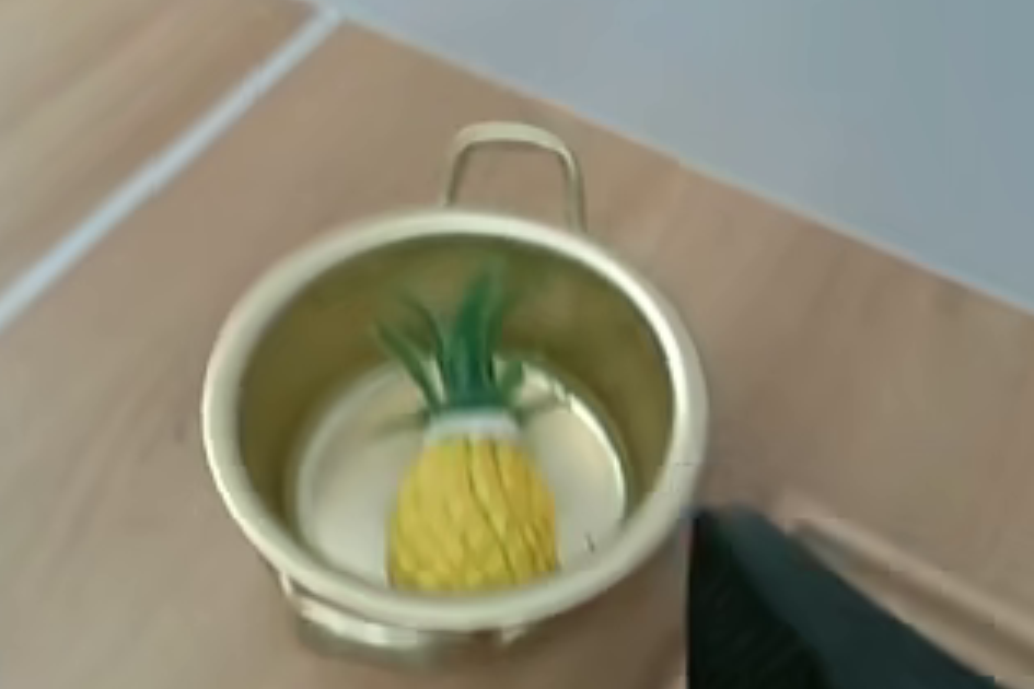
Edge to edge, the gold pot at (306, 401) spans 160 mm.
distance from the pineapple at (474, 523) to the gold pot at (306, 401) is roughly 101 mm
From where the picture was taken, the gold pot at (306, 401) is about 474 mm away.
